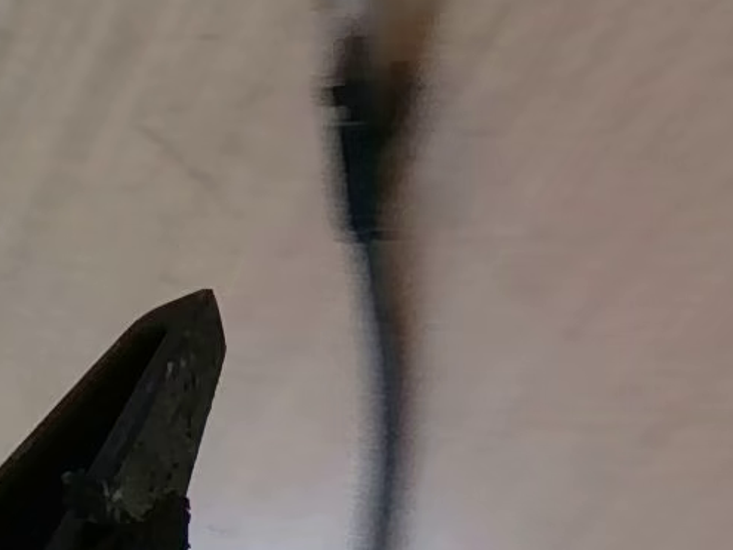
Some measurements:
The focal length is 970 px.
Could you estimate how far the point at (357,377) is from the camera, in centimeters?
20.0 cm.
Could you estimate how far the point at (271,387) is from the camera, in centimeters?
20.5 cm.
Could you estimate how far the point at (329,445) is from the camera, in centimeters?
20.7 cm.
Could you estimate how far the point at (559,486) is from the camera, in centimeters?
19.9 cm.
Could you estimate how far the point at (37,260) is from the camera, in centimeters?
20.5 cm.
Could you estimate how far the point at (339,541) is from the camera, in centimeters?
21.6 cm.
